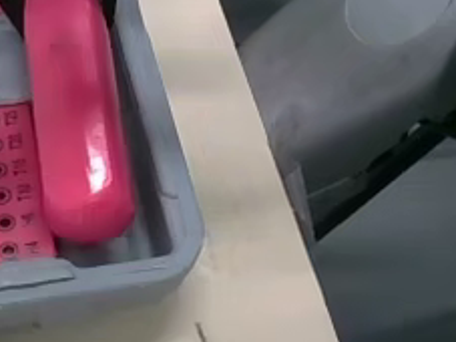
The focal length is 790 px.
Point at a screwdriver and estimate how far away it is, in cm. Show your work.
Pixel: (81, 147)
Endpoints: (25, 19), (101, 10)
Apparent span = √((101 − 25)² + (19 − 10)²) = 77 px
Actual span ≈ 1.9 cm
Depth = focal length × actual span / apparent span = 790 × 1.9 / 77 = 19.5 cm
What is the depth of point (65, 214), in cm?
17.8
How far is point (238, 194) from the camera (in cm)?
21.7
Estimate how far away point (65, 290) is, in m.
0.179
